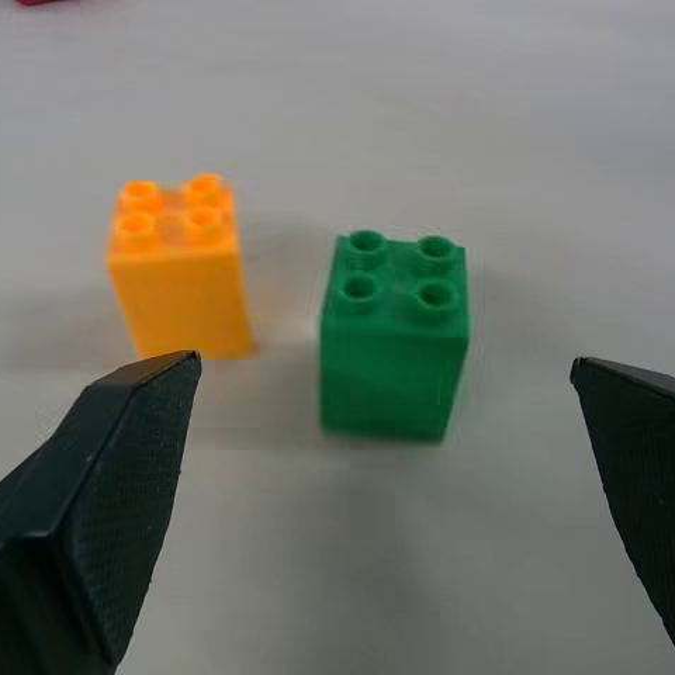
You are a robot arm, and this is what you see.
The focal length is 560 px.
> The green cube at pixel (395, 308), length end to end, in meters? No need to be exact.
About 0.05 meters
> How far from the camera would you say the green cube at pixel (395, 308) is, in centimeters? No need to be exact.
About 12 centimeters
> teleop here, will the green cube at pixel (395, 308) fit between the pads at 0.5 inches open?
No
